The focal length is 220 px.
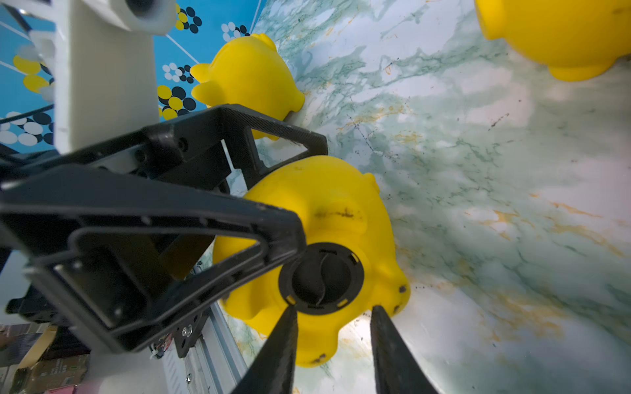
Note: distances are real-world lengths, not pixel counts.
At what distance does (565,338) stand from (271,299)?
0.144 m

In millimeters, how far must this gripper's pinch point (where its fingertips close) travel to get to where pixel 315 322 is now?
21

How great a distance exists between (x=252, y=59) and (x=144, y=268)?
0.231 metres

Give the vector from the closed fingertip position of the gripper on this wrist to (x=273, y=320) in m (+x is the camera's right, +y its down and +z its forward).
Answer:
(-0.028, 0.010, 0.017)

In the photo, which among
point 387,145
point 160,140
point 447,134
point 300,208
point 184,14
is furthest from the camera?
point 184,14

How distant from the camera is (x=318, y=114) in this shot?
0.270 meters

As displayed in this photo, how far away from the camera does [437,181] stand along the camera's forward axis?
0.164 m

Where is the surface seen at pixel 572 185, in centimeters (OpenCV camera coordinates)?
(13.4, -0.4, 12.1)

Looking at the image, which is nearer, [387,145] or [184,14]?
[387,145]

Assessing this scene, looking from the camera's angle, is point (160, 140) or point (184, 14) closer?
point (160, 140)

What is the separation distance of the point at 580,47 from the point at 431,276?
0.134 m

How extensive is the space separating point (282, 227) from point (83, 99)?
10.2cm

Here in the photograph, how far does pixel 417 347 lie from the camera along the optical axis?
0.461 ft

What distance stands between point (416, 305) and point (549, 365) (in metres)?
0.064

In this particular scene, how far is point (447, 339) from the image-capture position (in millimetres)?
133

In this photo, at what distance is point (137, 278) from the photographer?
0.267 ft

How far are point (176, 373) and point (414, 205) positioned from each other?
35.9 centimetres

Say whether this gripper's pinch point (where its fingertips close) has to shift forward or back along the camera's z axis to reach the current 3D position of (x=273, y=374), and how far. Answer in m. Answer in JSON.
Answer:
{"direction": "back", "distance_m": 0.033}

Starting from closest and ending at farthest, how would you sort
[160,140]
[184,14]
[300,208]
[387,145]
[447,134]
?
[300,208]
[160,140]
[447,134]
[387,145]
[184,14]

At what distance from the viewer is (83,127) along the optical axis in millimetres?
97

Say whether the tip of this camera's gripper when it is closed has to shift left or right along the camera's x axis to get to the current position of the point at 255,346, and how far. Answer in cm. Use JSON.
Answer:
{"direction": "left", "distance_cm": 2.5}

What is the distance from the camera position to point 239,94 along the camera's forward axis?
251 mm

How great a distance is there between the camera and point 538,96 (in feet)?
0.466

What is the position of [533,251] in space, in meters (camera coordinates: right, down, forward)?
(0.114, 0.031, 0.122)

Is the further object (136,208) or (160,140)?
(160,140)

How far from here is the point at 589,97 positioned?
0.418 feet

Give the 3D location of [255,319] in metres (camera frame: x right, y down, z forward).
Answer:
(-0.037, 0.060, 0.112)
